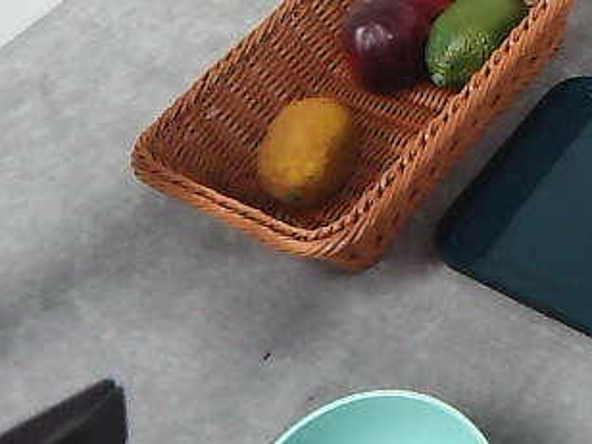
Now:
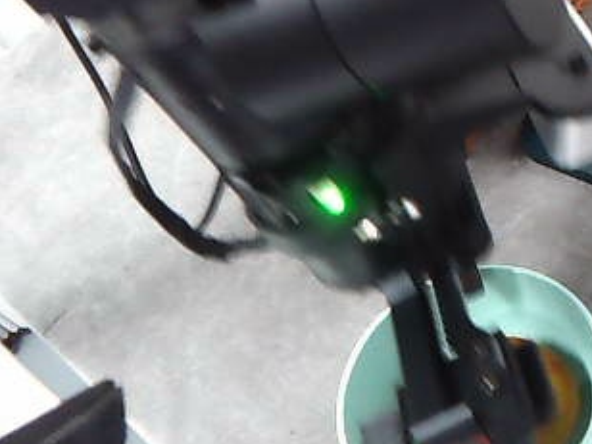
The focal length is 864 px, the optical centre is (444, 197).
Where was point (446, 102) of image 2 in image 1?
moved
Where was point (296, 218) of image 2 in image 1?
moved
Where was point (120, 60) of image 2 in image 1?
moved
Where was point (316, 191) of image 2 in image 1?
moved
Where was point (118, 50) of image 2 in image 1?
moved
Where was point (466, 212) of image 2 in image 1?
moved
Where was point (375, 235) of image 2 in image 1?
moved
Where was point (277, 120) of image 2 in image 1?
moved
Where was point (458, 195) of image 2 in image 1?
moved
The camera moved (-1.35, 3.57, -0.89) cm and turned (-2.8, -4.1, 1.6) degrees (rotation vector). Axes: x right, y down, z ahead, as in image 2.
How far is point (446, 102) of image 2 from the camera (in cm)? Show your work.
Same point in image 1: it moved, so can't triangulate
Estimated depth ~ 25.0 cm
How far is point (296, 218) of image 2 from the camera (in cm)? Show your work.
Same point in image 1: it moved, so can't triangulate
Estimated depth ~ 27.2 cm
